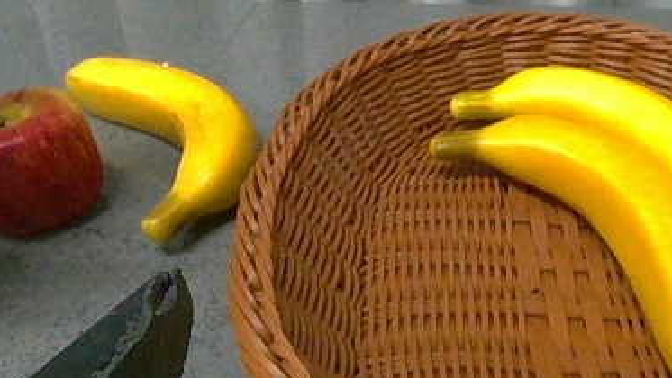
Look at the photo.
Query: Is 8 centimeters more than the distance from the fingertips to the wicker basket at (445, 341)? Reply YES or NO.
Result: NO
Query: Is 12 centimeters more than the distance from the fingertips to the apple? Reply YES or NO.
Result: NO
